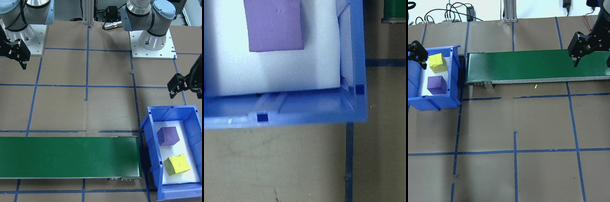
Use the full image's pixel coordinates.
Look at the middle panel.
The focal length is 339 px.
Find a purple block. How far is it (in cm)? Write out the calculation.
Location: (275, 21)
Opposite edges: (247, 24), (301, 20)
Size in the image = √((301 − 247)² + (24 − 20)²) = 54 px
True size ≈ 5.1 cm
Distance from the camera = focal length × true size ÷ size in the image = 339 × 5.1 ÷ 54 = 32.0 cm
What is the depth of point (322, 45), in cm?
35.3
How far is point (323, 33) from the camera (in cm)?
35.2
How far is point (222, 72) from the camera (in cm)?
35.9
